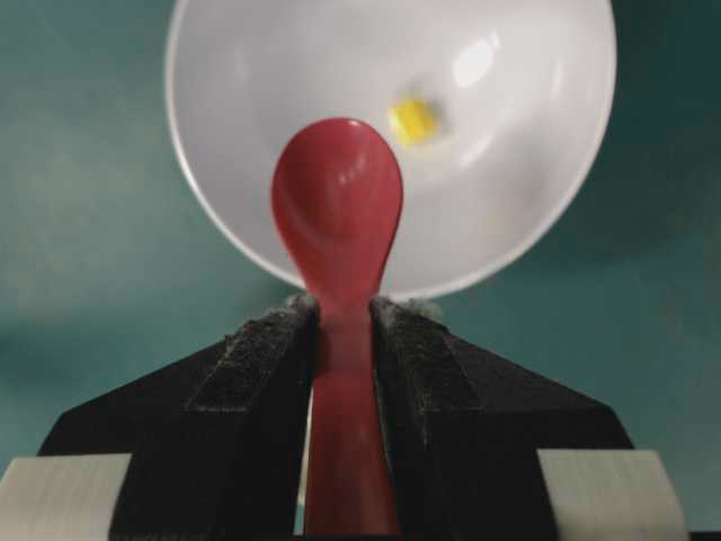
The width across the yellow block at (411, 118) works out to 0.017 metres.
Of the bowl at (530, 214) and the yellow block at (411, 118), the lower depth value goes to the bowl.
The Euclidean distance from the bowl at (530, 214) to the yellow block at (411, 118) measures 0.072 metres.
